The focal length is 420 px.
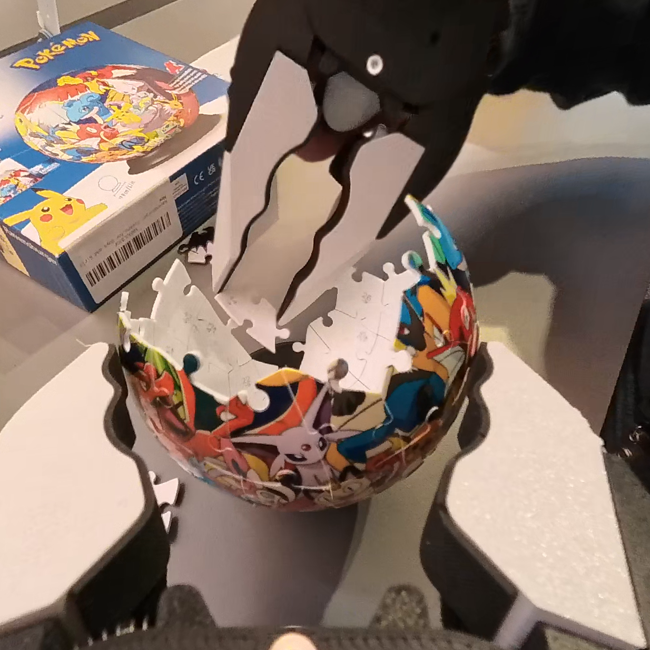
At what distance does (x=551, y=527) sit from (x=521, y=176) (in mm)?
356

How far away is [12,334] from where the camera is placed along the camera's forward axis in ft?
0.776

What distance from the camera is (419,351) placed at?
0.114m

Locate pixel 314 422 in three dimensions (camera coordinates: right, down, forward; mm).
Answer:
(-3, 25, 105)

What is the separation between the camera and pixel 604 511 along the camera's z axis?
71mm

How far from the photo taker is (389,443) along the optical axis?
0.114 m

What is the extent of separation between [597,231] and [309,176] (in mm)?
216

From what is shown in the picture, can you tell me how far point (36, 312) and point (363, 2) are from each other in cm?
23.2

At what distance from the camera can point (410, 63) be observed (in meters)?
0.173

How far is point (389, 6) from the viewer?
6.54 inches

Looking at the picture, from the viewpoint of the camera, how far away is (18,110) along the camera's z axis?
0.933 ft

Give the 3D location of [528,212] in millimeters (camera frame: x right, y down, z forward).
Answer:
(150, -81, 341)

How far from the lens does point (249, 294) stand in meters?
0.268

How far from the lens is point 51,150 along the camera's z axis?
0.263 m

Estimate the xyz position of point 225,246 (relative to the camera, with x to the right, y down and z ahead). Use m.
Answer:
(-0.047, -0.034, 0.195)
